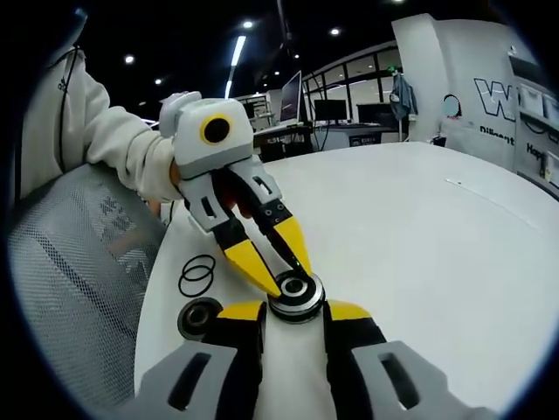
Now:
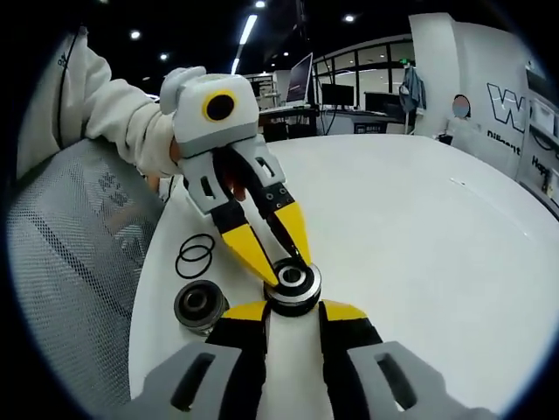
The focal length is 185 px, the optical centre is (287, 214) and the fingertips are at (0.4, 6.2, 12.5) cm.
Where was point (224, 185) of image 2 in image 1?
[224, 205]
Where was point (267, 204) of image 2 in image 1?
[266, 220]
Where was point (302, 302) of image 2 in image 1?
[306, 311]
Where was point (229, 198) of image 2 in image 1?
[229, 216]
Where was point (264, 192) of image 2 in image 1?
[263, 209]
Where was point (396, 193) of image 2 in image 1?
[393, 201]
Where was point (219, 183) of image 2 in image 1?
[219, 202]
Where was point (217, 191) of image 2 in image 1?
[218, 210]
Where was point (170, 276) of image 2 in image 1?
[174, 295]
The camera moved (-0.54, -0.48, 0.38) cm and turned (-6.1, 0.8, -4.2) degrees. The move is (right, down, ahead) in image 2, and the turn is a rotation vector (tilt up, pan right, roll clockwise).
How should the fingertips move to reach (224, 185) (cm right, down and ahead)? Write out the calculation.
Same point in image 1: (224, 205)
Lens distortion: small
With the camera's turn undone = (224, 205) rotated by (6.1, -0.8, 4.2) degrees = (222, 180)
Shift in y = 180 - 185 = -5 px, too small to triangulate
Depth ≈ 14.2 cm
Right of the camera ≈ -5.1 cm
Down from the camera ≈ -2.3 cm
Offset = (right, down, depth) - fingertips = (-5.1, -2.3, 14.2) - (0.4, 6.2, 12.5) = (-5.5, -8.5, 1.7) cm
Between the fingers? no
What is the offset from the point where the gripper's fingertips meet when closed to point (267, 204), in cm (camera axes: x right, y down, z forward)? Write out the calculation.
Same point in image 1: (266, 220)
Lens distortion: small
With the camera's turn undone = (266, 220) rotated by (6.1, -0.8, 4.2) degrees = (264, 199)
Shift in y = 199 - 204 = -5 px, too small to triangulate
Depth ≈ 14.1 cm
Right of the camera = (x - centre x) · depth / focal length = (267 - 287) · 14.1 / 185 = -1.5 cm
Down from the camera = (y - centre y) · depth / focal length = (204 - 214) · 14.1 / 185 = -0.8 cm
Offset = (right, down, depth) - fingertips = (-1.5, -0.8, 14.1) - (0.4, 6.2, 12.5) = (-1.9, -7.0, 1.6) cm
Between the fingers? no
